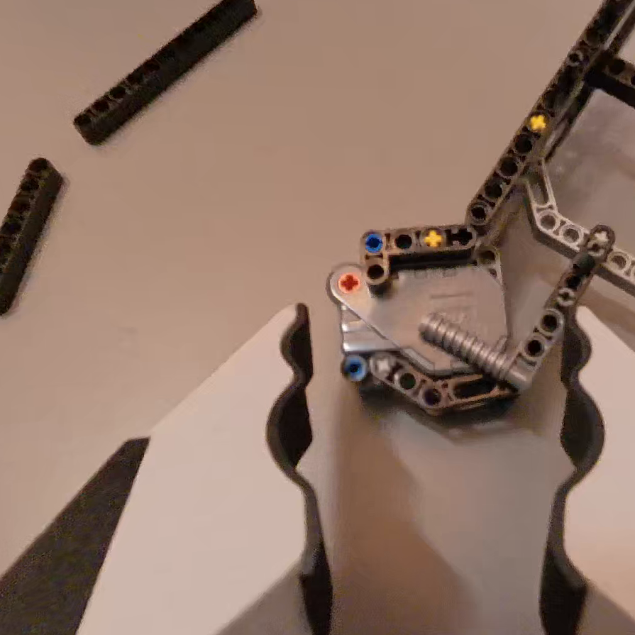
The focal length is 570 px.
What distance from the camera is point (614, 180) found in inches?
7.93

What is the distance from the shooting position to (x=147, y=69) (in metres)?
0.236

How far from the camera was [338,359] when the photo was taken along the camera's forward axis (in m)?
0.184

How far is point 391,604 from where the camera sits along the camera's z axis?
155mm

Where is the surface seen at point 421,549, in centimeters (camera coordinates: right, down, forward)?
(3.1, 6.9, 15.9)

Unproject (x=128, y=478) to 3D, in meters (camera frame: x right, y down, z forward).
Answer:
(-0.026, 0.025, 0.090)

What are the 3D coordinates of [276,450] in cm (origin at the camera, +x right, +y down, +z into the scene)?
(-0.5, 2.2, 9.2)

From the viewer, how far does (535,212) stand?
0.535 ft

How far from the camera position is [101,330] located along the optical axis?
203 millimetres

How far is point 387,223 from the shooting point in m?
0.207

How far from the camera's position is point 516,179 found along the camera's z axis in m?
0.155

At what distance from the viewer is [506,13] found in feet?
0.788
